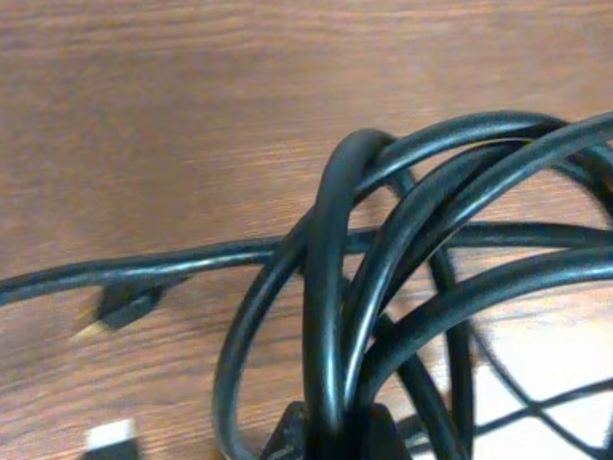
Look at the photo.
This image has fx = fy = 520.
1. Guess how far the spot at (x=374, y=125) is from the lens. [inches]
Estimated at 11.3 in.
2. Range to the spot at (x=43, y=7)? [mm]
About 261 mm from the camera.
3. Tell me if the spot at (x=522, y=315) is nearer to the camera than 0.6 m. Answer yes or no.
Yes.
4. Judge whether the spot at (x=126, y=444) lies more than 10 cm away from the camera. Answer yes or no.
Yes.
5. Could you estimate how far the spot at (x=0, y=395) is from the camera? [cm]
Around 23.4 cm.
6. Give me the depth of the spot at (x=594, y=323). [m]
0.297 m or so.
